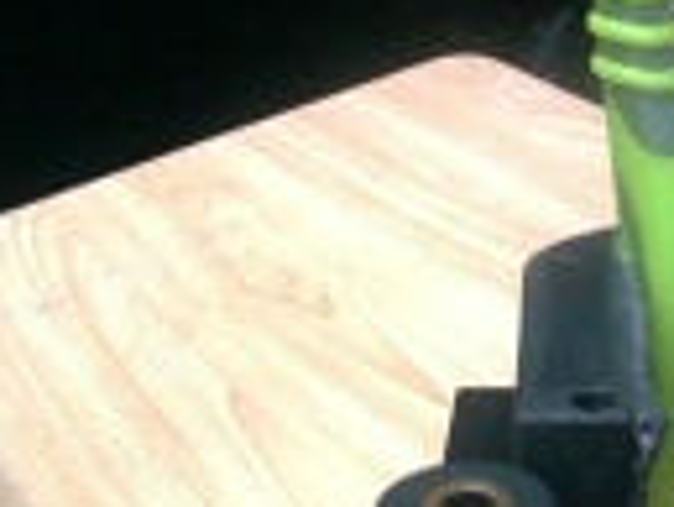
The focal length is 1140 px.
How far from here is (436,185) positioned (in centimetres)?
51.5

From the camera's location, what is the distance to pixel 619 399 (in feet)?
0.247

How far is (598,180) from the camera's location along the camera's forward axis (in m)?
0.506

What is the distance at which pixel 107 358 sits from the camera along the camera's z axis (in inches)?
17.15

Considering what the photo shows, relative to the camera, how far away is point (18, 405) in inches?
16.49

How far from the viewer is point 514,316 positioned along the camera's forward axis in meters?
0.425

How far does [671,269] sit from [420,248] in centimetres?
38.2

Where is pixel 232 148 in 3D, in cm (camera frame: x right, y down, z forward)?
(-4.8, -5.0, 57.2)

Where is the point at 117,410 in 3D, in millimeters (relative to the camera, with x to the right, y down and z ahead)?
(-72, 54, 409)

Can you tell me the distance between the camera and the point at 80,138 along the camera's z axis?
100.5 centimetres

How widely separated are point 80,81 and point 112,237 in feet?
1.678

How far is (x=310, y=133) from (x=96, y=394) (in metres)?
0.206

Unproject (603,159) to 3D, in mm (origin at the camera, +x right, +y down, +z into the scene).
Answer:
(125, -44, 521)

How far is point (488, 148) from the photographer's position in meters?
0.544

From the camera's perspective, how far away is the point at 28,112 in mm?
971
